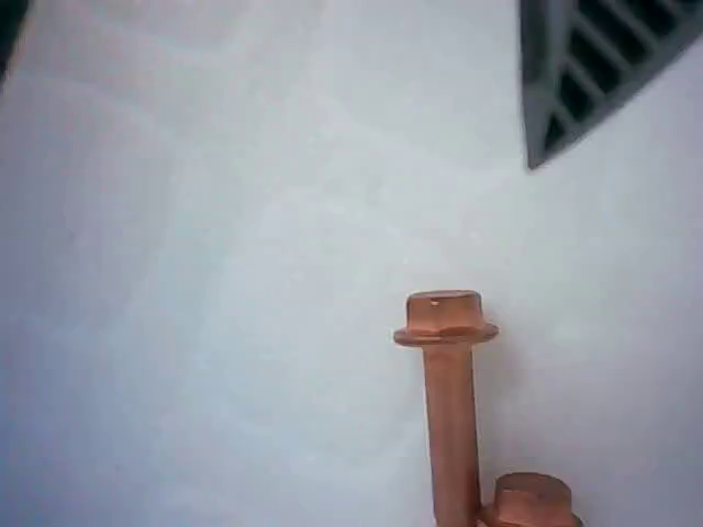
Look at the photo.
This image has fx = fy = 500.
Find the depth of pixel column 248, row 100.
14.9 centimeters
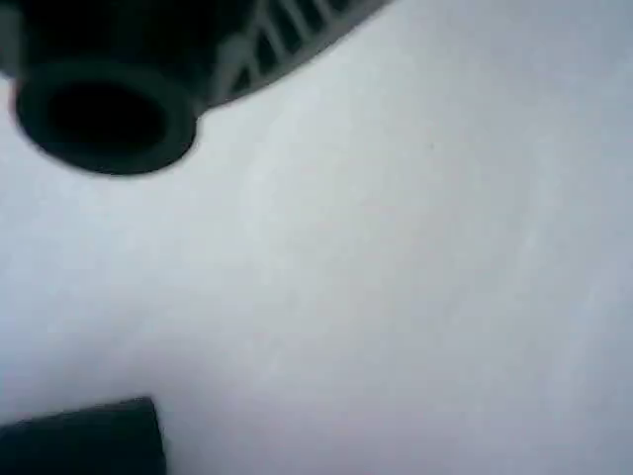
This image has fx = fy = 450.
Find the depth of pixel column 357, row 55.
17.7 centimeters
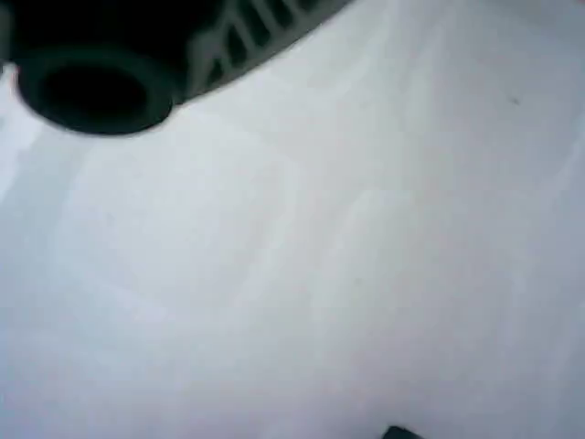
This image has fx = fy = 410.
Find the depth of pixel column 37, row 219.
18.3 centimeters
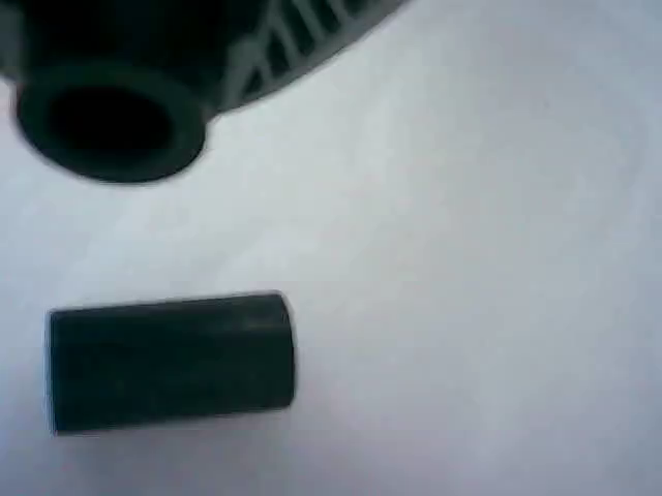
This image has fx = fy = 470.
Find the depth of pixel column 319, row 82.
17.6 centimeters
